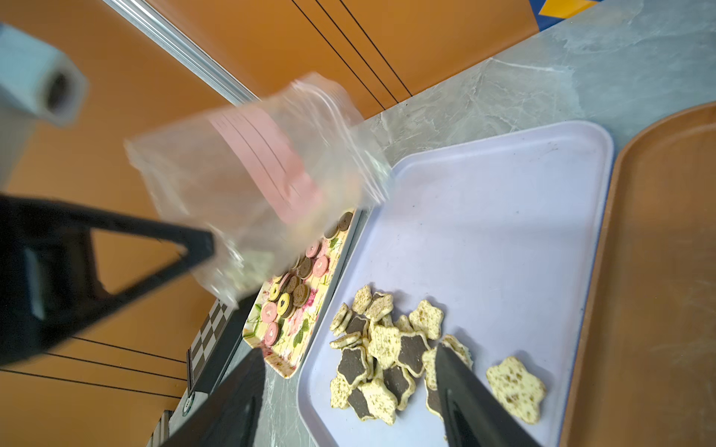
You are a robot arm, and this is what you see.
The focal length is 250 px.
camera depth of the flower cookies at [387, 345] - 209 mm
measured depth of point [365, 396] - 202 mm
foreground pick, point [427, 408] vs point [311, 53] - Point [427, 408]
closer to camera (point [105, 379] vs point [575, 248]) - Point [575, 248]
